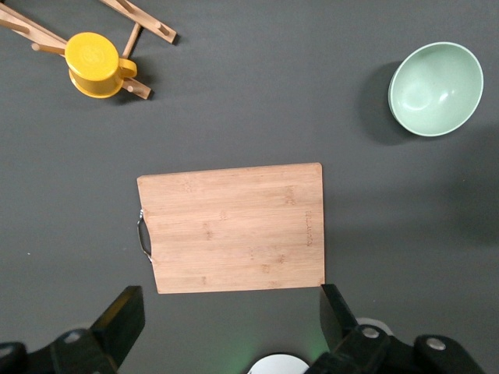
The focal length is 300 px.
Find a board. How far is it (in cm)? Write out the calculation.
Location: (235, 227)
Edge pixels: (150, 236), (324, 224)
Size in pixels = √((324 - 150)² + (236 - 224)²) = 174 px
Actual size ≈ 32.5 cm
Distance = focal length · actual size / size in pixels = 300 · 32.5 / 174 = 56.0 cm
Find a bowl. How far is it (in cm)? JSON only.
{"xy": [437, 89], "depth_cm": 48.6}
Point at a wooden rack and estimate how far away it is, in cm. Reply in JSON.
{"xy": [145, 19], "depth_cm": 46.7}
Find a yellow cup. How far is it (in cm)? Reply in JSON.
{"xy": [95, 65], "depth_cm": 41.3}
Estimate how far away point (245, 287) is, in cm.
58.6
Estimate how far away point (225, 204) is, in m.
0.546
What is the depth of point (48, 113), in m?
0.532
